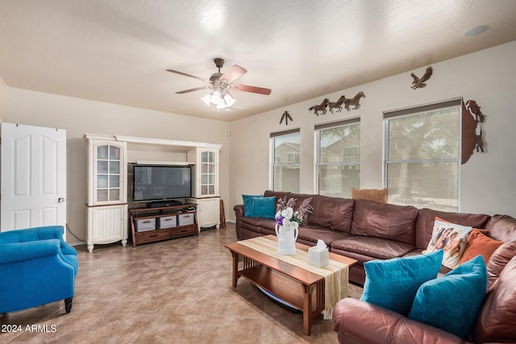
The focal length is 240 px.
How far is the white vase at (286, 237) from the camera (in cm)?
249.6
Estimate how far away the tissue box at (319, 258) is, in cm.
218.0
